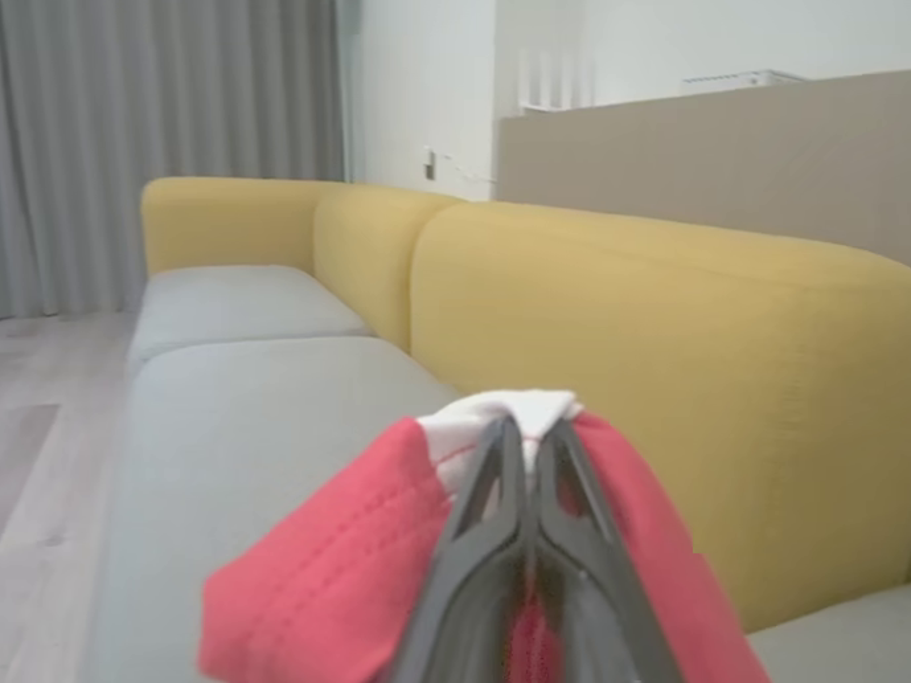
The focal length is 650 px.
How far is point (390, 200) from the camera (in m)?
1.79
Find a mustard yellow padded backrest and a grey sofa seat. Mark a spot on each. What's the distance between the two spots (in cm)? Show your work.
Mustard yellow padded backrest: at (755, 347), depth ≈ 65.1 cm
Grey sofa seat: at (209, 303), depth ≈ 176.7 cm
Offset in the image plane ≈ 110.6 cm
Depth offset = 176.7 - 65.1 = 111.6 cm
Straight-line distance = √(offset in the image plane² + depth offset²) = √(110.6² + 111.6²) = 157.1 cm
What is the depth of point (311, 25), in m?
3.18
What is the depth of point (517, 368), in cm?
107.9
